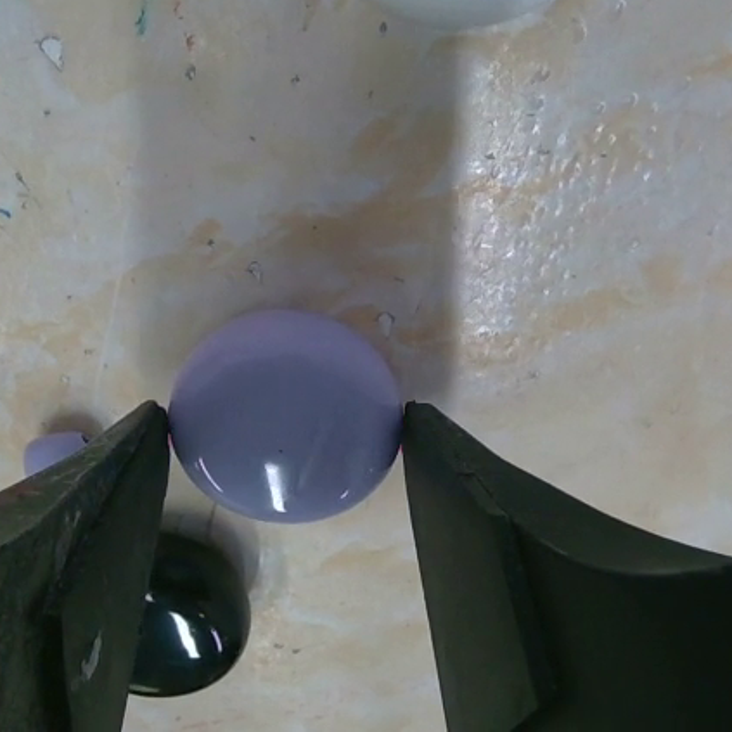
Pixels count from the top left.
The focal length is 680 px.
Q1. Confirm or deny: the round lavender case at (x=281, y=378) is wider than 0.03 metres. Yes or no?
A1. yes

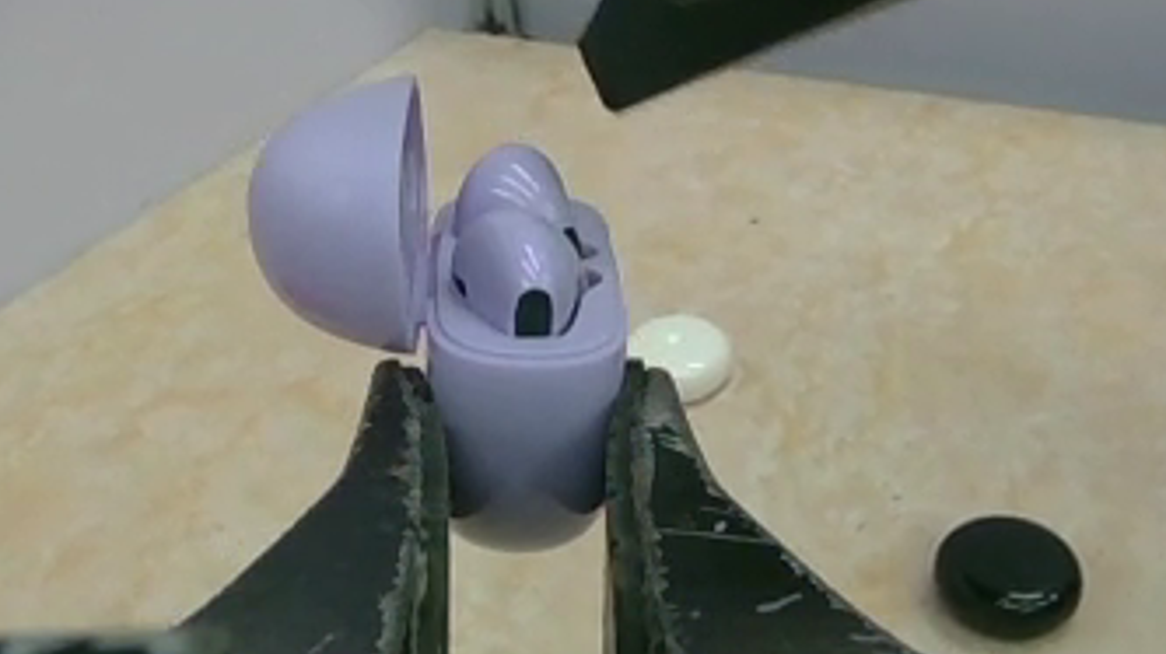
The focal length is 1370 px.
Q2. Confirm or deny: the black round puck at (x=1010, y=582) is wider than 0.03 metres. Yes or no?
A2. yes

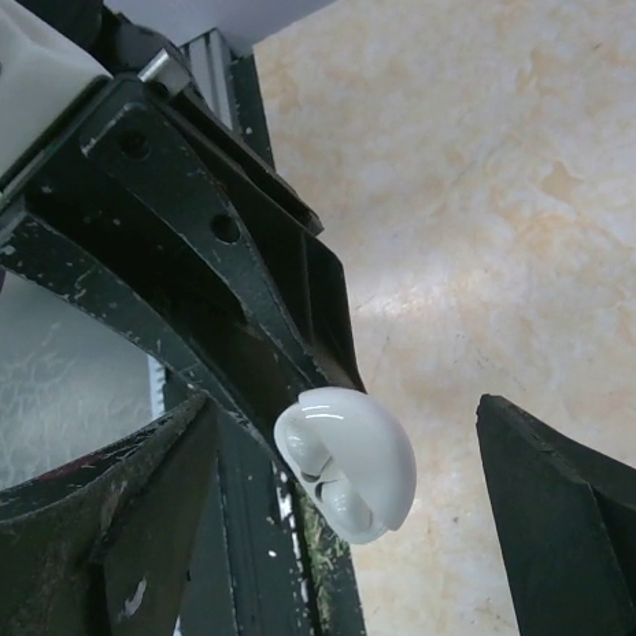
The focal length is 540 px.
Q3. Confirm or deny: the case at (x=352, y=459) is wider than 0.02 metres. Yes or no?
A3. yes

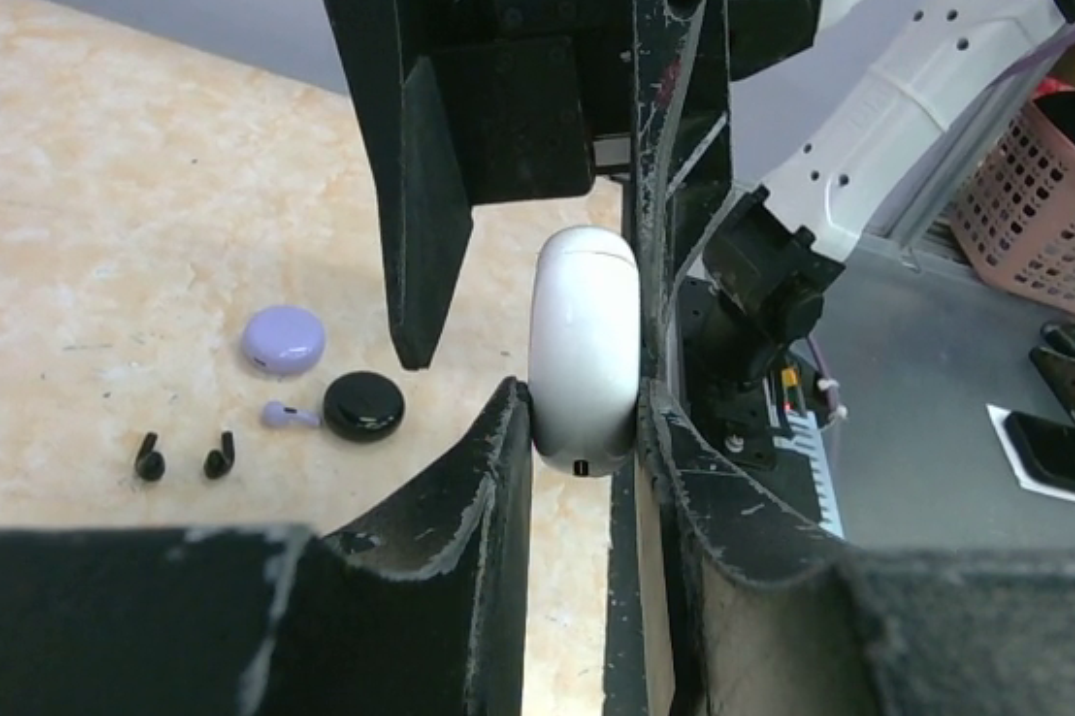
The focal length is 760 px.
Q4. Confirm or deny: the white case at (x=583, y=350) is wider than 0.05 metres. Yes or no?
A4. no

